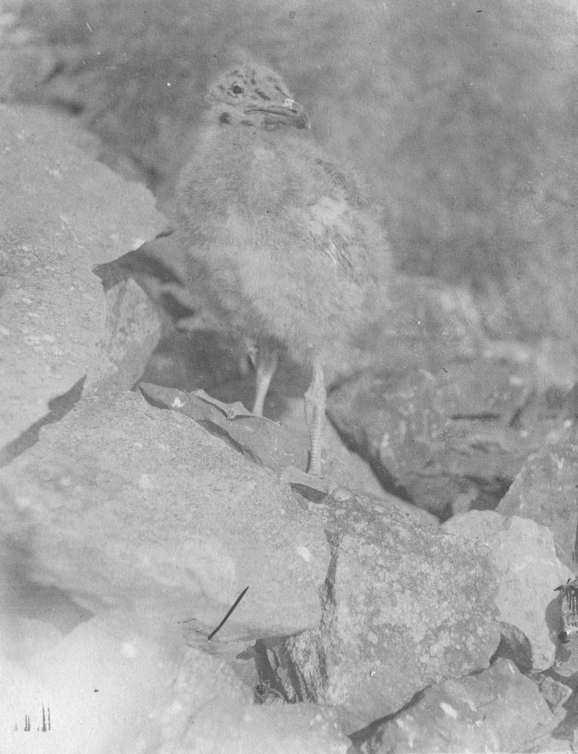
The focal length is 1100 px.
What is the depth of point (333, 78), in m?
0.61
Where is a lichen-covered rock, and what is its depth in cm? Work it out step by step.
Location: (390, 614)
Endpoints: (311, 698), (463, 538)
Size in the image = sqrt((463 - 311)^2 + (698 - 538)^2) = 221 px
Physical size: about 10.7 cm
Distance from the camera = focal length * physical size / size in the image = 1100 * 10.7 / 221 = 53.3 cm
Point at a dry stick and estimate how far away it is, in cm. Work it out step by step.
Location: (227, 614)
Endpoints: (207, 641), (248, 587)
Size in the image = sqrt((248 - 207)^2 + (641 - 587)^2) = 68 px
Physical size: about 3.1 cm
Distance from the camera = focal length * physical size / size in the image = 1100 * 3.1 / 68 = 50.1 cm
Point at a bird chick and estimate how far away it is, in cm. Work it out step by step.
Location: (280, 234)
Endpoints: (229, 71), (319, 472)
Size in the image = sqrt((319 - 229)^2 + (472 - 71)^2) = 411 px
Physical size: about 23.0 cm
Distance from the camera = focal length * physical size / size in the image = 1100 * 23.0 / 411 = 61.6 cm
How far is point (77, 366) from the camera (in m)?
0.52
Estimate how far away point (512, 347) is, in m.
0.65
